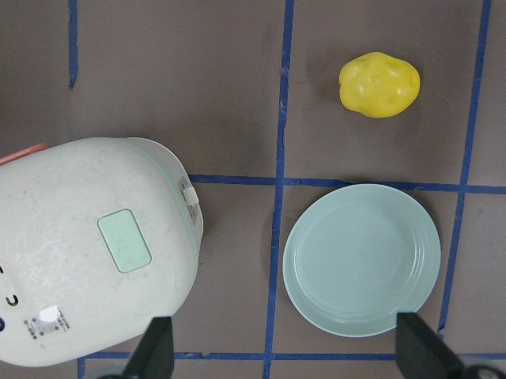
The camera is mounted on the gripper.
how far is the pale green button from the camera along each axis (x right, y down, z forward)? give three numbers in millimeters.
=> (-101, 29, 265)
